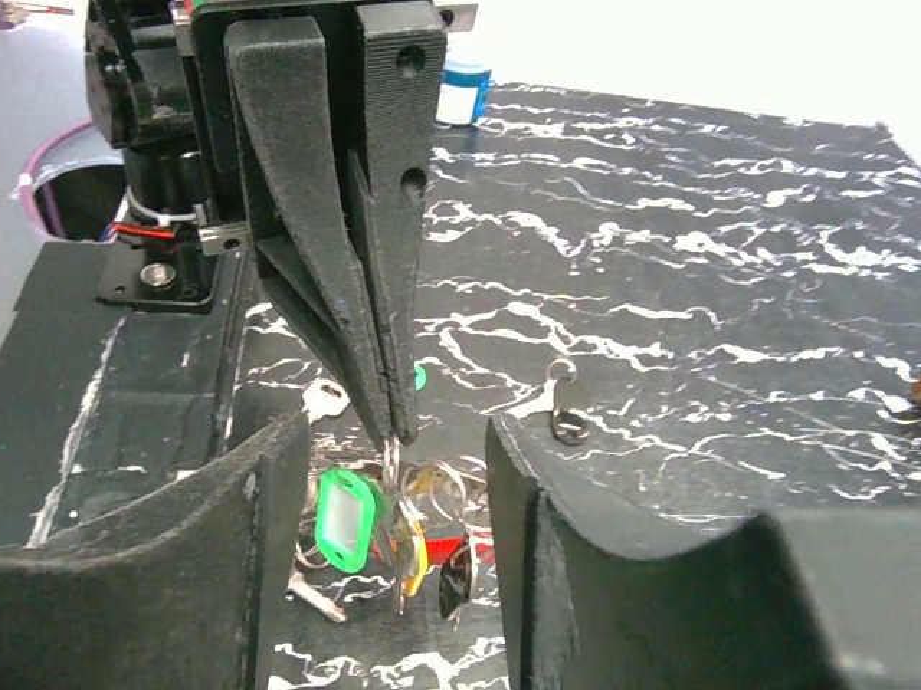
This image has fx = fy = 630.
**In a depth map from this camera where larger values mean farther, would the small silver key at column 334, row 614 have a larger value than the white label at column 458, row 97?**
no

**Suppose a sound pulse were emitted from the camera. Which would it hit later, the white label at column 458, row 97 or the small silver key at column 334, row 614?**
the white label

